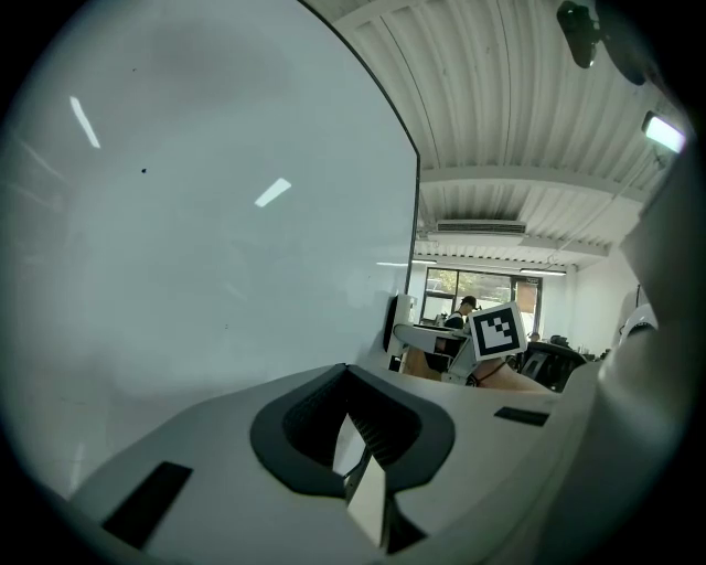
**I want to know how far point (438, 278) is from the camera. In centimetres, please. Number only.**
493.0

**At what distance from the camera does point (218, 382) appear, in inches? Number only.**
3.9

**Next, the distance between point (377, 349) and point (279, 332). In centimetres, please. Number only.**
21.0

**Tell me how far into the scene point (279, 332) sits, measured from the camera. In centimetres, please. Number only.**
14.4

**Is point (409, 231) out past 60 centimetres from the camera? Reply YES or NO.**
NO.

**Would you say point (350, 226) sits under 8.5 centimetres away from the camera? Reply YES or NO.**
NO.

